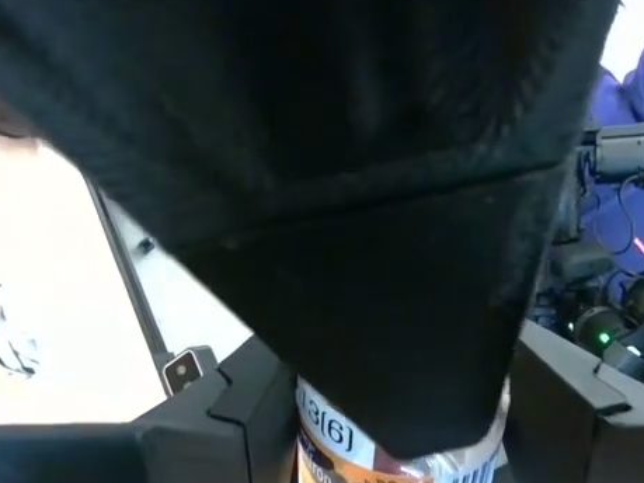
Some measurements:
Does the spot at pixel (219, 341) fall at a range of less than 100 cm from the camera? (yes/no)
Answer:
Yes.
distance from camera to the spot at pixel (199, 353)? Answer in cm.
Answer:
44.0 cm.
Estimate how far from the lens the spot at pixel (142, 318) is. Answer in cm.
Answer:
48.2 cm.
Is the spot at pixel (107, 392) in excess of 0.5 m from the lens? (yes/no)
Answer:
No.
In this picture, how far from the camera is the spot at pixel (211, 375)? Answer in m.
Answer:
0.073 m.
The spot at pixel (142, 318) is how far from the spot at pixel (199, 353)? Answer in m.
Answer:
0.086 m.
